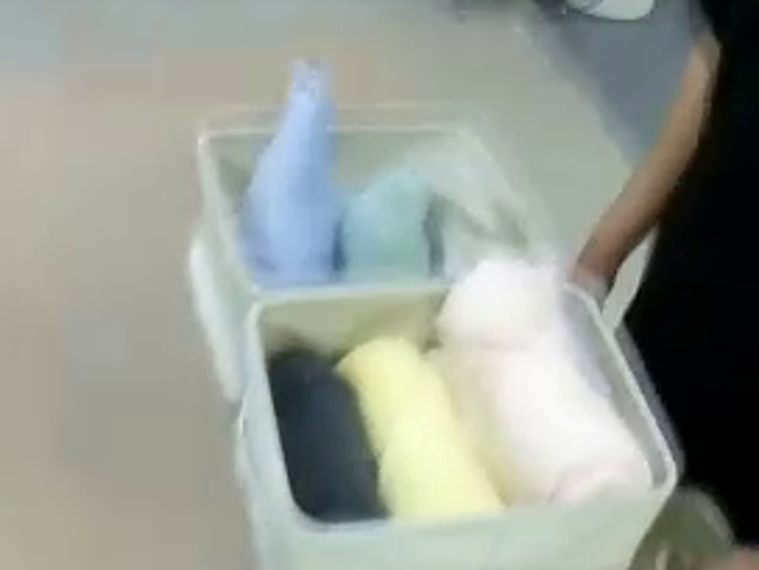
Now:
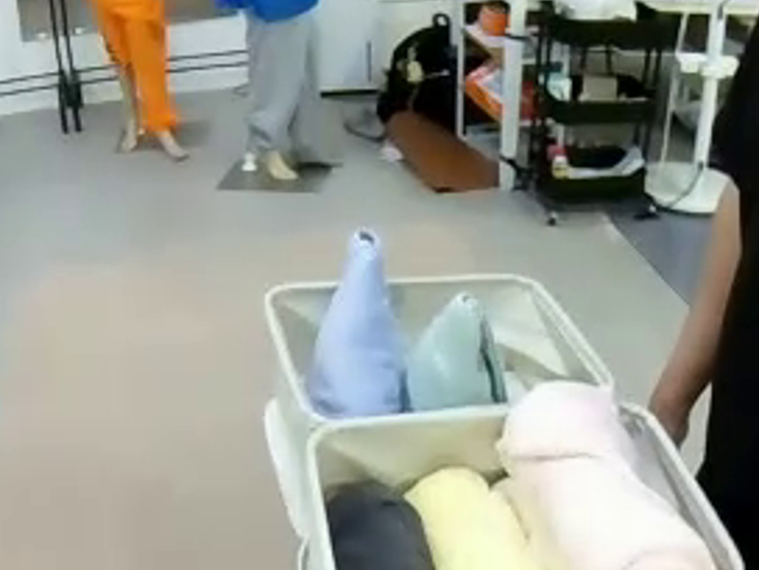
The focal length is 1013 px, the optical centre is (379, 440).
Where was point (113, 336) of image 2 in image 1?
[27, 158]
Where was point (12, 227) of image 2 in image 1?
out of view
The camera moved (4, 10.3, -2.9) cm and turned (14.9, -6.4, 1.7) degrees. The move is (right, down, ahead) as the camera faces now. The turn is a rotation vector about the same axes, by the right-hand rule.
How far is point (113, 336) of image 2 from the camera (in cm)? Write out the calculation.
Match in image 1: (27, 158)
Lens distortion: too large to triangulate
Depth by eye ≈ 114.3 cm
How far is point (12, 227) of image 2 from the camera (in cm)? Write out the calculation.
Match in image 1: out of view, so can't triangulate
Depth by eye ≈ 342.7 cm
